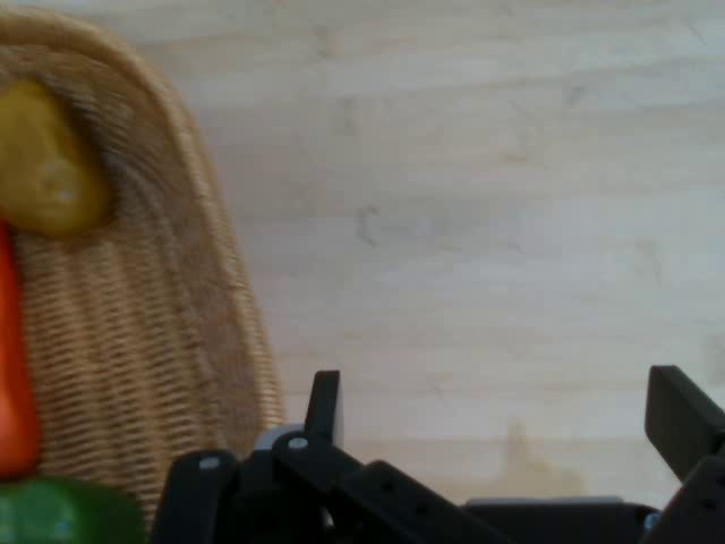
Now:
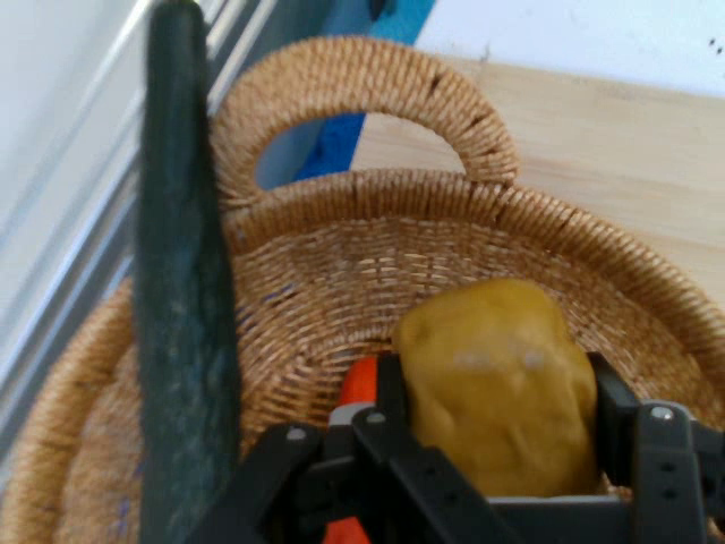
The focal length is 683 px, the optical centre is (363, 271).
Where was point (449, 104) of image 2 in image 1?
out of view
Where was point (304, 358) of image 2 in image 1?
out of view
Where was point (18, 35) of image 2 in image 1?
out of view
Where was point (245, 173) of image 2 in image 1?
out of view
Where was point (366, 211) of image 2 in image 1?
out of view
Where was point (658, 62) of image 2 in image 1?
out of view
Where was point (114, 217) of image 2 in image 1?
out of view
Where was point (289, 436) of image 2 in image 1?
on the gripper
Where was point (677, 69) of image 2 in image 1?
out of view
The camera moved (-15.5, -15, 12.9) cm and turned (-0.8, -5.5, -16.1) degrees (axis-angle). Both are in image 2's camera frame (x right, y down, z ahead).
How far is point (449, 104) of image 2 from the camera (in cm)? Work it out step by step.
Match in image 1: out of view, so can't triangulate
Depth ≈ 20.7 cm
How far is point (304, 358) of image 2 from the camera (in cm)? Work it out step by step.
Match in image 1: out of view, so can't triangulate
Depth ≈ 29.8 cm
